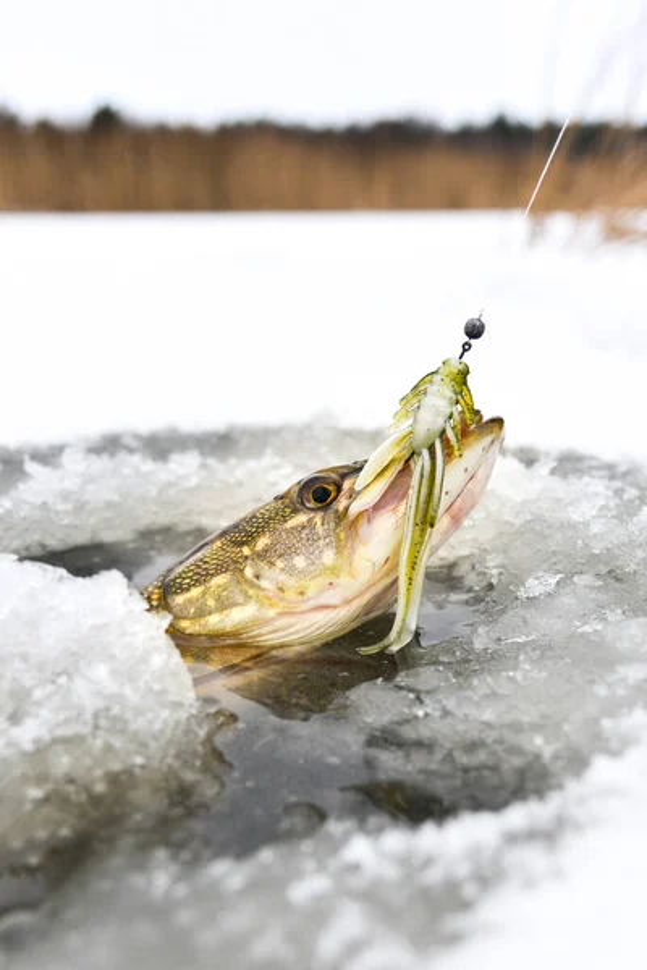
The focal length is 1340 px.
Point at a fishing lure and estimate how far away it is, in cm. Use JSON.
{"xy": [427, 477], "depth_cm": 38.5}
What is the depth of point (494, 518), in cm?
53.1
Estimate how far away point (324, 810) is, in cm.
34.9
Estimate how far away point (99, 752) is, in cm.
36.8
